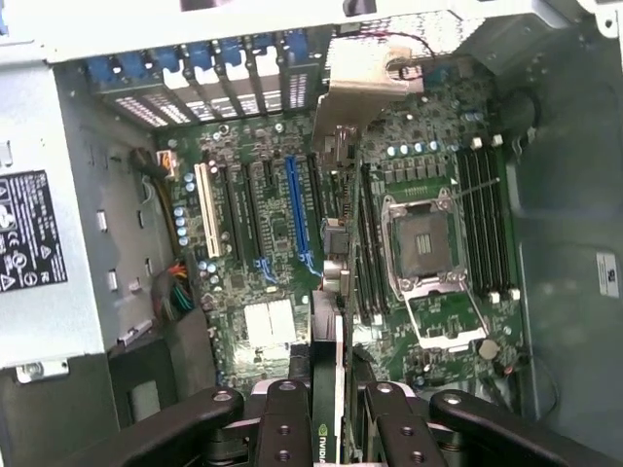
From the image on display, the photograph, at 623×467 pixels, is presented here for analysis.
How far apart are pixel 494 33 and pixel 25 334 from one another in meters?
0.367

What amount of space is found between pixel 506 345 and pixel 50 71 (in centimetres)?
43.2

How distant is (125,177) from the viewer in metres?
0.286

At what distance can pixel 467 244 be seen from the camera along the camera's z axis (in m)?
0.375

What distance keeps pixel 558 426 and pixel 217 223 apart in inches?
14.49

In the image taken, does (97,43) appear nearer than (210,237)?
Yes

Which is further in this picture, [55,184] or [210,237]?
[210,237]

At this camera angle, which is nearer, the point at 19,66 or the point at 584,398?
the point at 19,66

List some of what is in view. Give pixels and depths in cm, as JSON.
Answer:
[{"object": "open computer case", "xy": [58, 135], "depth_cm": 21.2}, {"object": "processor socket", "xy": [428, 243], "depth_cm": 37.3}, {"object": "graphics card", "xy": [329, 341], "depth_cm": 13.2}]

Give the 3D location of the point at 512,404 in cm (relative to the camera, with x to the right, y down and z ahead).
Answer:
(21.5, 17.7, 40.3)

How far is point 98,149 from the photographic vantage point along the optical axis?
251 millimetres

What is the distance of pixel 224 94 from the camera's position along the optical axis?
0.291 metres

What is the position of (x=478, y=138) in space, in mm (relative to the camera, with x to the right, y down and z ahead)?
(155, -92, 352)

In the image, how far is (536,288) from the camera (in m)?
0.354

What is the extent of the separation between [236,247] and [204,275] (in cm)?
4.0

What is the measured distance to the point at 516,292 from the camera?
1.188 feet

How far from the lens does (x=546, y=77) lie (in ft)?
0.969

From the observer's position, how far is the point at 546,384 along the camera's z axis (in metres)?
0.360
